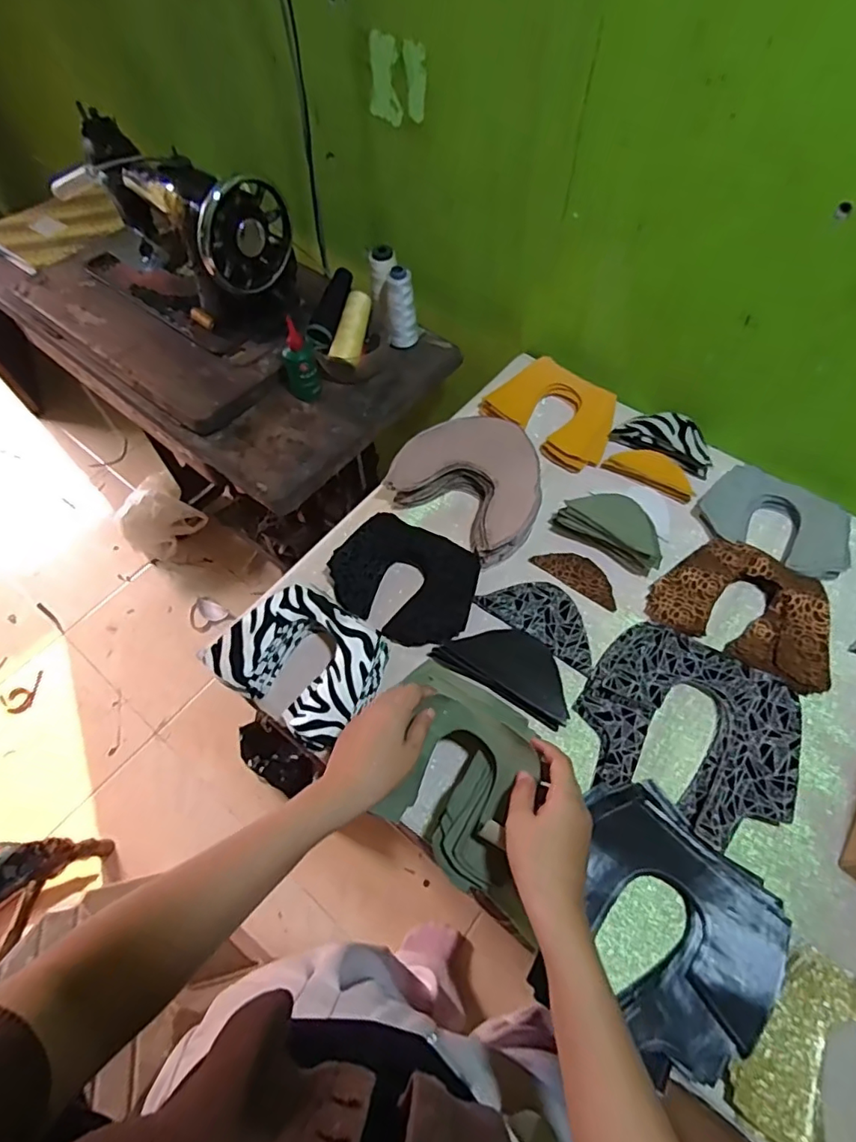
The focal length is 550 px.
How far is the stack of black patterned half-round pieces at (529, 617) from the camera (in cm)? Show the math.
Endpoints: (476, 596), (589, 670)
Actual span ≈ 15.1 cm
Span in the image = √((589 − 476)² + (670 − 596)²) = 135 px
Distance from the camera = focal length × actual span ÷ span in the image = 550 × 15.1 ÷ 135 = 61.5 cm
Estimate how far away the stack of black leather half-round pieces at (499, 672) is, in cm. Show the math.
Endpoints: (434, 648), (565, 725)
Actual span ≈ 16.1 cm
Span in the image = √((565 − 434)² + (725 − 648)²) = 152 px
Distance from the camera = focal length × actual span ÷ span in the image = 550 × 16.1 ÷ 152 = 58.3 cm
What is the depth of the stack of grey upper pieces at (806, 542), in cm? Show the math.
Endpoints: (700, 496), (850, 565)
Actual span ≈ 19.3 cm
Span in the image = √((850 − 700)² + (565 − 496)²) = 165 px
Distance from the camera = focal length × actual span ÷ span in the image = 550 × 19.3 ÷ 165 = 64.3 cm
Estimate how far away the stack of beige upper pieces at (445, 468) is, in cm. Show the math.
Endpoints: (405, 444), (531, 531)
Actual span ≈ 18.8 cm
Span in the image = √((531 − 405)² + (531 − 444)²) = 153 px
Distance from the camera = focal length × actual span ÷ span in the image = 550 × 18.8 ÷ 153 = 67.6 cm
